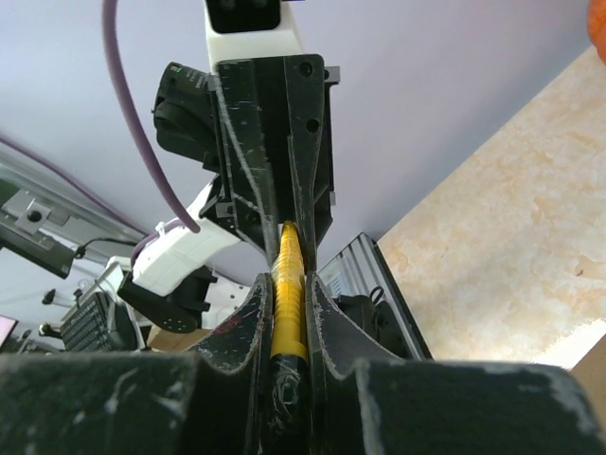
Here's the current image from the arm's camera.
Figure out whether the yellow handle at column 288, row 275 or point column 237, row 200 is nearer the camera.
the yellow handle at column 288, row 275

Estimate the camera's range to point column 416, row 155. Report lengths in mm. A rough figure will do.
779 millimeters

How much distance lies between the yellow handle at column 288, row 275 and point column 143, row 36, point to point (mm)? A rough figure will do.
620 millimeters

the depth at point column 23, row 291 (mm)? A rough figure will do.
3002 millimeters

Depth ordering question: point column 143, row 36 in front of point column 16, row 221 relative to the camera? Return a boolean.
true

Straight-line distance, point column 23, row 291 to point column 158, row 391 (mm)? A rough figure will do.
3773 millimeters

